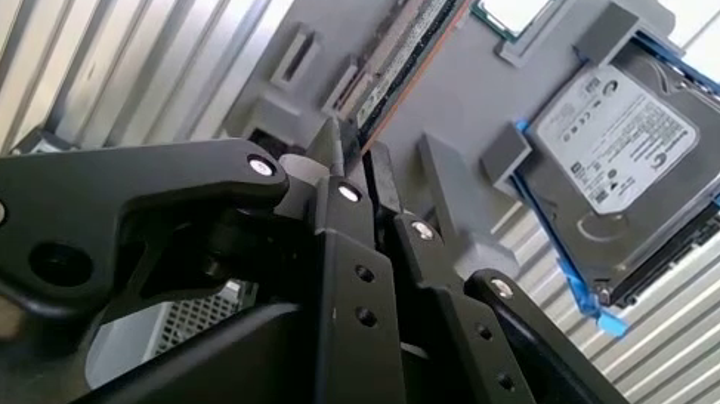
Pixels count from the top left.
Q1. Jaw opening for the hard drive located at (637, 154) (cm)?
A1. 10.1 cm.

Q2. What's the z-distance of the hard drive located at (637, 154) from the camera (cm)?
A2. 28.9 cm.

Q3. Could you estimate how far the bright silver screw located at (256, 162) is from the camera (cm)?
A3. 11.0 cm.

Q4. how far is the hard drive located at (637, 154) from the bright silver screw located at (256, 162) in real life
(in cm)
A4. 24.6 cm.

